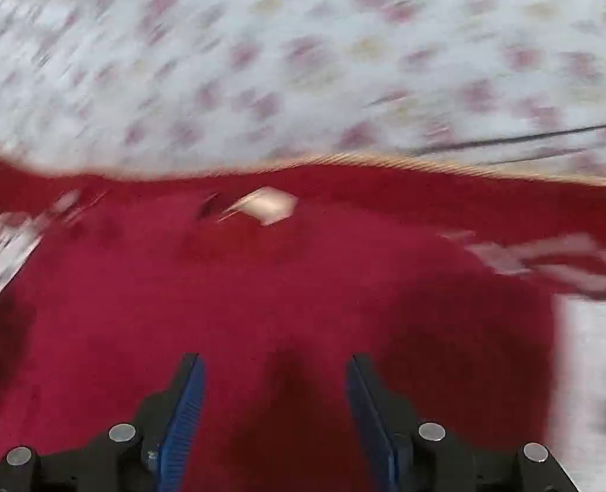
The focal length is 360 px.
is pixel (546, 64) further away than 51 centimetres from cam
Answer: nope
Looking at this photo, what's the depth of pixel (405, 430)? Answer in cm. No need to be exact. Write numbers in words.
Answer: eight centimetres
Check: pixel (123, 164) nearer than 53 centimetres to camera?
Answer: yep
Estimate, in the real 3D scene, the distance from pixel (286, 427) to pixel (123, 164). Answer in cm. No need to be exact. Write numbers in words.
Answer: thirty-nine centimetres
